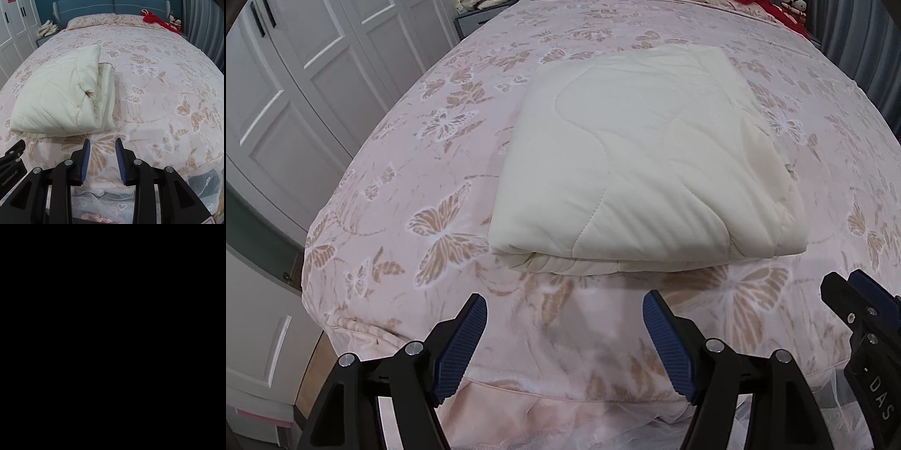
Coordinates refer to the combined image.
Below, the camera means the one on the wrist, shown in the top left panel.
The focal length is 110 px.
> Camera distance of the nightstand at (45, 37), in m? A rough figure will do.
Looks like 1.25 meters.
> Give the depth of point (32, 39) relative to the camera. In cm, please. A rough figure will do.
Estimated at 114 centimeters.
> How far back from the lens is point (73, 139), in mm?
Its depth is about 241 millimeters.
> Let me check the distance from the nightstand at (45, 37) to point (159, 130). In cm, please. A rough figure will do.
Close to 209 centimeters.
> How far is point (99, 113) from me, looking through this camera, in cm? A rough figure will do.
Roughly 18 centimeters.
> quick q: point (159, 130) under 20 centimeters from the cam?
no
